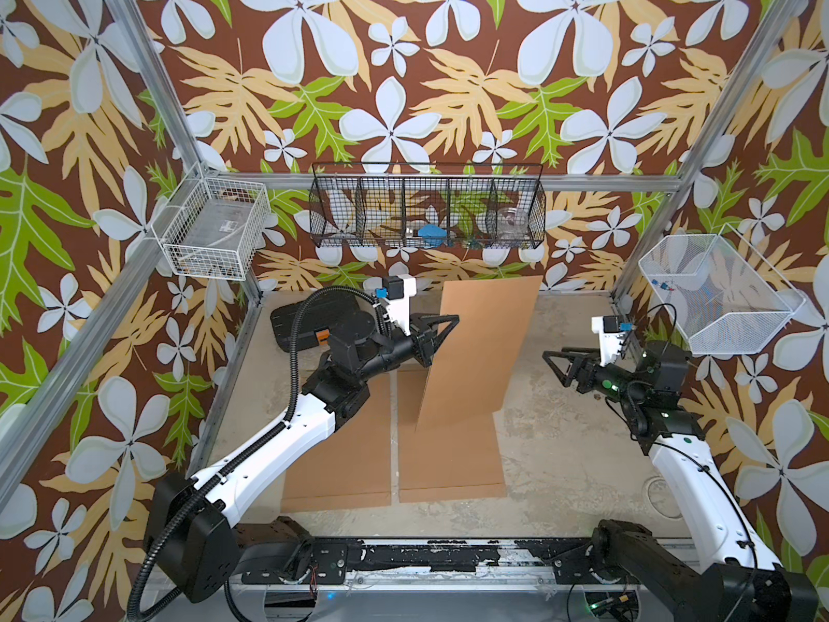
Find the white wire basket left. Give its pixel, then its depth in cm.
(232, 221), 88.7 cm
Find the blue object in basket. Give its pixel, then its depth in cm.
(433, 236), 95.8 cm
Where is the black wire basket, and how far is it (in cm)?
(438, 206), 101.1 cm
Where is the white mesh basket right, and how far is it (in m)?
(711, 284), 0.871 m
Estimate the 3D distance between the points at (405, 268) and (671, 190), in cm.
74.0
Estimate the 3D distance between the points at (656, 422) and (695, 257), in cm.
58.4
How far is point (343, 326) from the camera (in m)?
0.542
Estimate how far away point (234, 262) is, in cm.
79.2
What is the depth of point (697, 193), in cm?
94.4
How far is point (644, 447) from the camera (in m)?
0.580
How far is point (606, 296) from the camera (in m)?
1.264
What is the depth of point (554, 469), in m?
0.874
